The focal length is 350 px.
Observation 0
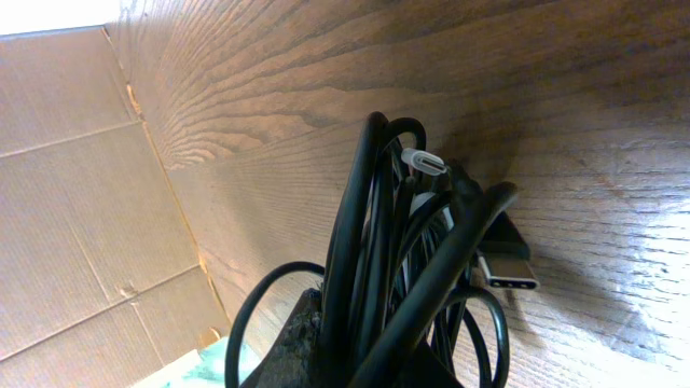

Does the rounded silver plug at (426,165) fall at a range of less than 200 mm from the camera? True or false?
true
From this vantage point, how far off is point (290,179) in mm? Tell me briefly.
Depth: 266 mm.
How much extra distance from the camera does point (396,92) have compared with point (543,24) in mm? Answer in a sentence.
Point (396,92) is farther by 53 mm.
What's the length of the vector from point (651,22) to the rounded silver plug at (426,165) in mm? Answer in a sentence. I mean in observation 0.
That's roughly 63 mm.
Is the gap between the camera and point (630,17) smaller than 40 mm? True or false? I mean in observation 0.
false
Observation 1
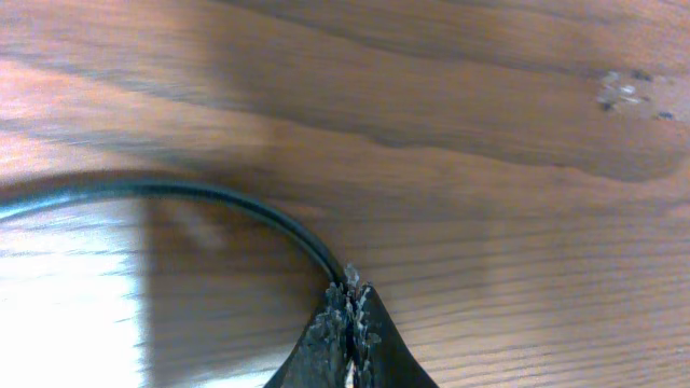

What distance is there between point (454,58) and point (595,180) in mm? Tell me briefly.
About 71 mm apart.
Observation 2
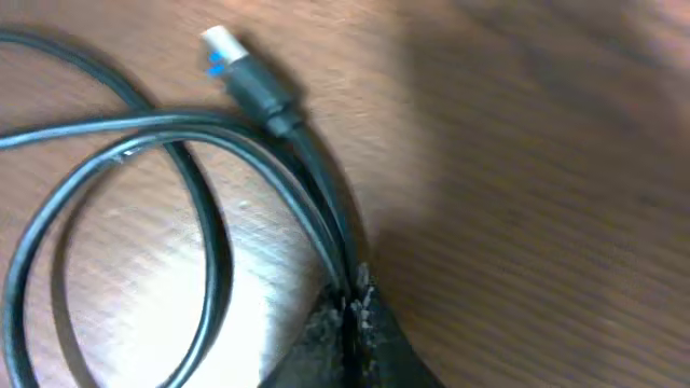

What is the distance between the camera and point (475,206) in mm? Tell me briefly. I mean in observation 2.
About 101 mm.
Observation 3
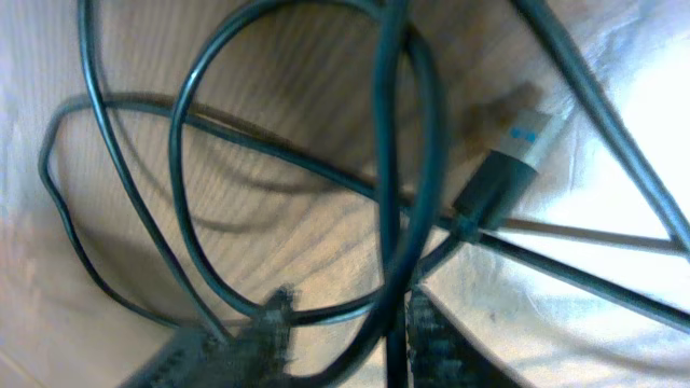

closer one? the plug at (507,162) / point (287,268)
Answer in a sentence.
The plug at (507,162) is closer to the camera.
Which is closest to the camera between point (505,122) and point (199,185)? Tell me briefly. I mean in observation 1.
point (199,185)
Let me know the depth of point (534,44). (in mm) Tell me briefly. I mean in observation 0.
Looks like 98 mm.
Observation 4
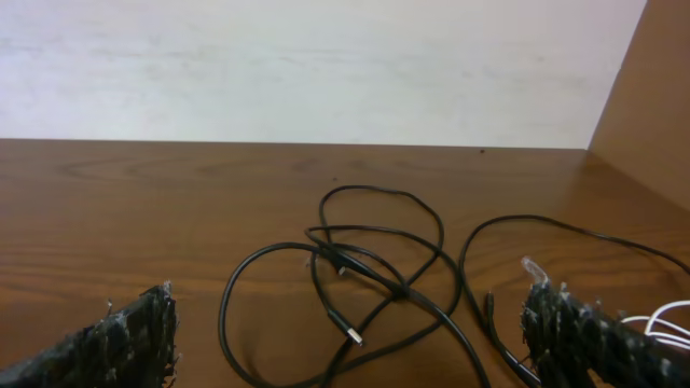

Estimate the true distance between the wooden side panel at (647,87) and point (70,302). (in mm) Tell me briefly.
roughly 802 mm
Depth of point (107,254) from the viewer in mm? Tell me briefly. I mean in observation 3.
About 237 mm.
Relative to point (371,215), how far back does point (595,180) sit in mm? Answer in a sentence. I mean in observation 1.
It's 25 mm deeper.
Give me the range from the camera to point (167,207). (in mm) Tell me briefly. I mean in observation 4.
418 mm, roughly.
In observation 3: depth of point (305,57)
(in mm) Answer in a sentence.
I'd say 105 mm.
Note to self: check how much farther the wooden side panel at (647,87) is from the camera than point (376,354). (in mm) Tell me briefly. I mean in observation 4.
282 mm more distance.
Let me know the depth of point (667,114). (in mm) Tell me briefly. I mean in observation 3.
Estimated at 75 mm.
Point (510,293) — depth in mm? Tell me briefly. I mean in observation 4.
Somewhere near 331 mm.
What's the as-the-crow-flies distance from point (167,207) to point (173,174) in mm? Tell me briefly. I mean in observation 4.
approx 86 mm
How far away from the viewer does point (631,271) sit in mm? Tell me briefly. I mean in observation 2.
98 mm.
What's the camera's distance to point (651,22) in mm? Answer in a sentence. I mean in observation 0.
I'd say 77 mm.
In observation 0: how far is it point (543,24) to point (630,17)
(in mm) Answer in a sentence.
My estimate is 19 mm.
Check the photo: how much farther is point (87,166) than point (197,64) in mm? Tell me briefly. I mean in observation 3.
Estimated 70 mm.
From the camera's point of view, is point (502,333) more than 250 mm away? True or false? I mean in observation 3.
false
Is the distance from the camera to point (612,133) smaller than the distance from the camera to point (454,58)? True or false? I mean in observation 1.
false
